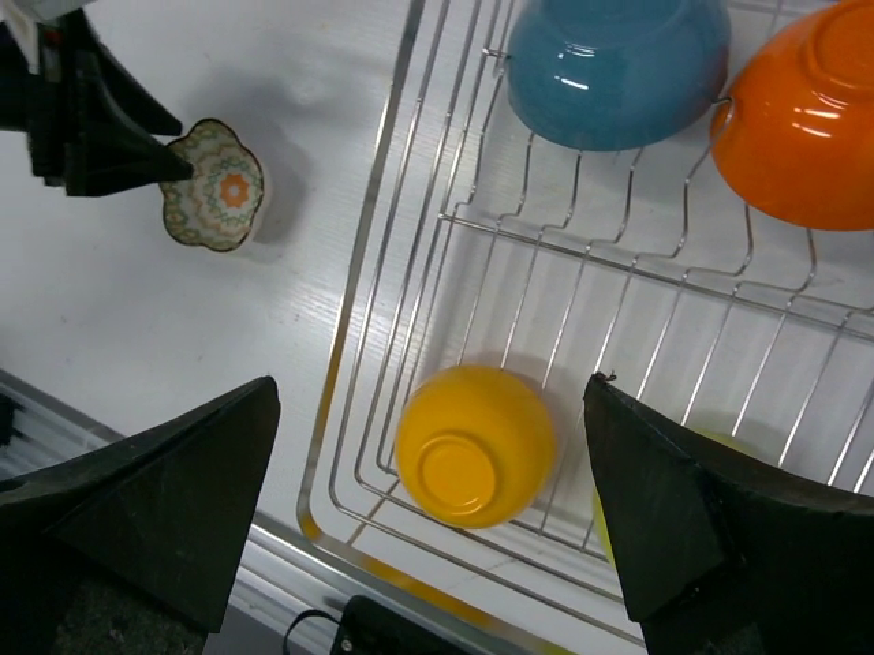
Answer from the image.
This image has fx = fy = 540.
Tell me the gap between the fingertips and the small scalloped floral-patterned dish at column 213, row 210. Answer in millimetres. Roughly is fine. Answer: About 366 millimetres straight-line.
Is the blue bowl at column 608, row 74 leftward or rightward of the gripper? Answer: Easy: right.
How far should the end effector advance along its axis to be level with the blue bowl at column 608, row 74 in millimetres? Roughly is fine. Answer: I'd say 170 millimetres.
